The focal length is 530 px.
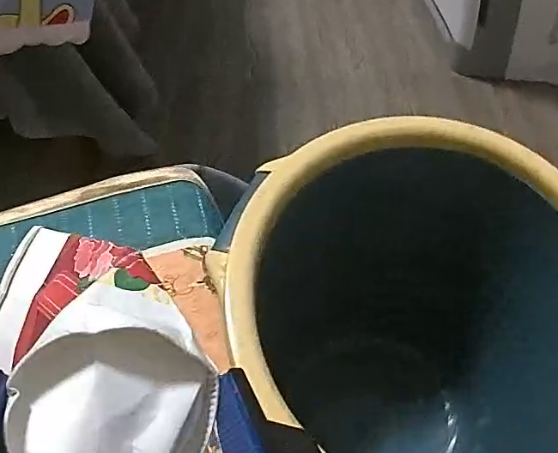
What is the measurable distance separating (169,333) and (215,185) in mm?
294

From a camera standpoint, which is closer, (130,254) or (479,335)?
(130,254)

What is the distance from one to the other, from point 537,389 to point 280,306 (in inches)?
8.48

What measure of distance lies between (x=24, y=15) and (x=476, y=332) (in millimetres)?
468

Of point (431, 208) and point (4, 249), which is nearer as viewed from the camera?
point (4, 249)

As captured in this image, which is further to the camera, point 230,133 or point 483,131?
point 230,133

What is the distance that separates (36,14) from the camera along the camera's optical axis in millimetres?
374

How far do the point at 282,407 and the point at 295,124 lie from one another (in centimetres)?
55.1

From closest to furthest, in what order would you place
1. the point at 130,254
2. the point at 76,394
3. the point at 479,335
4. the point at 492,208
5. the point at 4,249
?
1. the point at 76,394
2. the point at 130,254
3. the point at 4,249
4. the point at 492,208
5. the point at 479,335

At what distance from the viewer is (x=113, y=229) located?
33.2 centimetres

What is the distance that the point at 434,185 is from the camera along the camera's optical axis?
0.372m

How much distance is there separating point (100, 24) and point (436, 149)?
1.246 feet

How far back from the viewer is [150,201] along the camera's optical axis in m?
0.345

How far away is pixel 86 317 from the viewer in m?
0.111

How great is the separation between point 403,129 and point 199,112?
46.3cm

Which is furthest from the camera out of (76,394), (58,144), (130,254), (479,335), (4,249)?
(58,144)

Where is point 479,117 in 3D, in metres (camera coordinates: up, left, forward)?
(0.164, -0.315, 0.758)

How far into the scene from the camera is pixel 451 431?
449mm

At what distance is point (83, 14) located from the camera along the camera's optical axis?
39.8 cm

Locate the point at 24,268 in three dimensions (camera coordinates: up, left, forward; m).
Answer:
(-0.012, 0.073, 0.139)

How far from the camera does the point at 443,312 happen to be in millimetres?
454

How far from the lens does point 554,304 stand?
1.142 ft

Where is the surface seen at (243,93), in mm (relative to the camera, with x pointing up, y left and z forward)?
(200, 47, 781)
